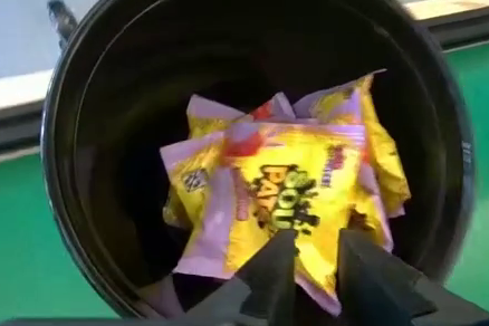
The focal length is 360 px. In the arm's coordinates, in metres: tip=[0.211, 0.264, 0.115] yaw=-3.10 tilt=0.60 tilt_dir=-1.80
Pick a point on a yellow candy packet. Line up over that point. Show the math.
Yellow candy packet: pixel (285, 192)
Spot straight below the gripper: (305, 249)
Error right in the picture ≈ -0.006 m
Error up in the picture ≈ 0.022 m
Picture right, in the arm's axes = (cos(yaw), sin(yaw)) = (cos(-3.10), sin(-3.10)) = (-0.999, -0.042)
Picture up, in the arm's axes = (-sin(yaw), cos(yaw)) = (0.042, -0.999)
Move = error right × picture right + error up × picture up = -0.006 × (-0.999, -0.042) + 0.022 × (0.042, -0.999) = (0.007, -0.022) m
Target = tip + move = (0.211, 0.264) + (0.007, -0.022) = (0.218, 0.242) m
Distance to move = √(0.007² + (-0.022)²) = 0.023 m
Lined up before moving (within 0.02 m)? 0.023 ≥ 0.02, so no
